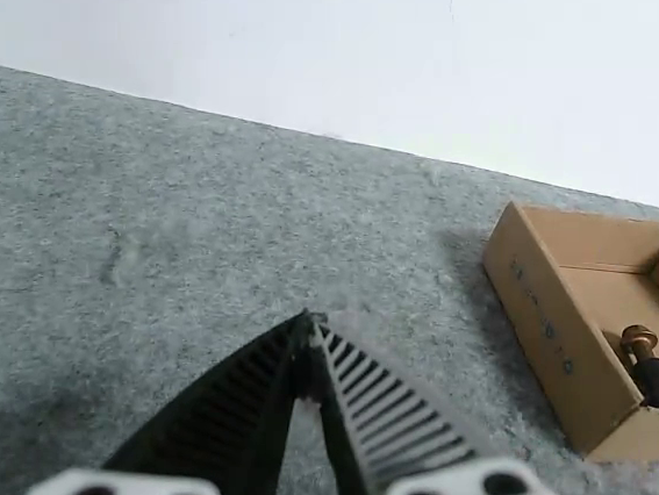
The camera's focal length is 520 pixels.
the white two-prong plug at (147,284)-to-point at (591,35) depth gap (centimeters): No white two-prong plug visible
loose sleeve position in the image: Can't see any loose sleeve
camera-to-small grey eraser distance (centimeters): No small grey eraser visible
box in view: Yes
